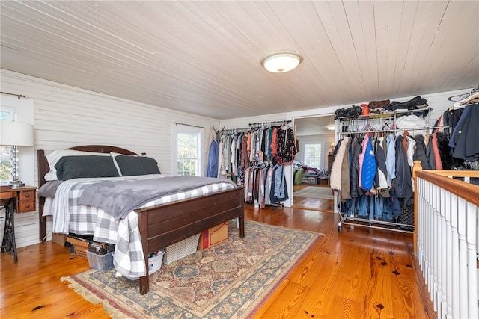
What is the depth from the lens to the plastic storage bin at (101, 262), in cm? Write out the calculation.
Edges: (87, 261), (113, 261)
True size parallel to the image plane ≈ 25.9 cm
Apparent size = 113 − 87 = 26 px
Focal length ≈ 220 px
Depth = focal length × true size ÷ apparent size = 220 × 25.9 ÷ 26 = 219.2 cm
